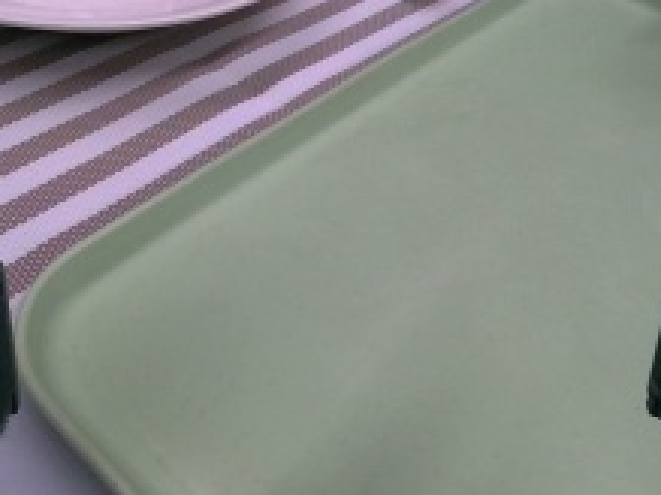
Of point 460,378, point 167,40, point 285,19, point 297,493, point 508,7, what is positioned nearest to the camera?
point 297,493

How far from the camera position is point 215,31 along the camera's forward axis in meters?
0.289

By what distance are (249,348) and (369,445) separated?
1.63 inches

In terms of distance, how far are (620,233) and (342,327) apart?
11.5 cm

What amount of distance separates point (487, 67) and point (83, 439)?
0.777 feet

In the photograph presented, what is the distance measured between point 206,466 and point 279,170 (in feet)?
0.363

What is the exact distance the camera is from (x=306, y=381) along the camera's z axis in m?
0.178

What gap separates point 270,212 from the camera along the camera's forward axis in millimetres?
217

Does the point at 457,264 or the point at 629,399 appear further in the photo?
the point at 457,264

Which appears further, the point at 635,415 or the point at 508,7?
the point at 508,7

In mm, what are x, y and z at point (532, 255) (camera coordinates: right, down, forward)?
(67, 2, 227)

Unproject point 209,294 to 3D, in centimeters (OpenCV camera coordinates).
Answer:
(-3.6, 1.4, 19.1)

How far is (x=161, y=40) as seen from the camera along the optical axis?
277 mm

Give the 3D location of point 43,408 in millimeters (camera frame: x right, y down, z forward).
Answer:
(-67, 38, 148)

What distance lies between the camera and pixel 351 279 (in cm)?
20.5

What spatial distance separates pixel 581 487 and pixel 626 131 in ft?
0.560

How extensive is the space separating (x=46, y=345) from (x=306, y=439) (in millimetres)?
73

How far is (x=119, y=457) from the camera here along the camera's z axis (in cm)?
15.4

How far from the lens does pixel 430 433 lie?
17.5 centimetres

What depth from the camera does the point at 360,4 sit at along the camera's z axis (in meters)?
0.328

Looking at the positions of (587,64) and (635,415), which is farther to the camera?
(587,64)

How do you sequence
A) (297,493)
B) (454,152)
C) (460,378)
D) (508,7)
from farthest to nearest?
1. (508,7)
2. (454,152)
3. (460,378)
4. (297,493)

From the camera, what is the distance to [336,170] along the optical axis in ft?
0.778
